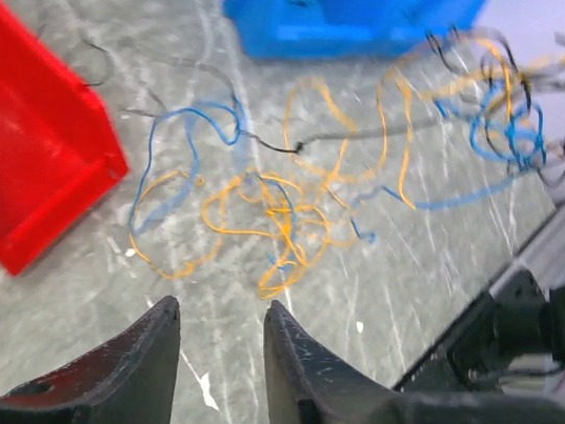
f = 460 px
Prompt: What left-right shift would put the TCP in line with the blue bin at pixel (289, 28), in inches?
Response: 1.9 in right

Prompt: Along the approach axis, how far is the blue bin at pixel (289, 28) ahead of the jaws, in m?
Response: approximately 0.359 m

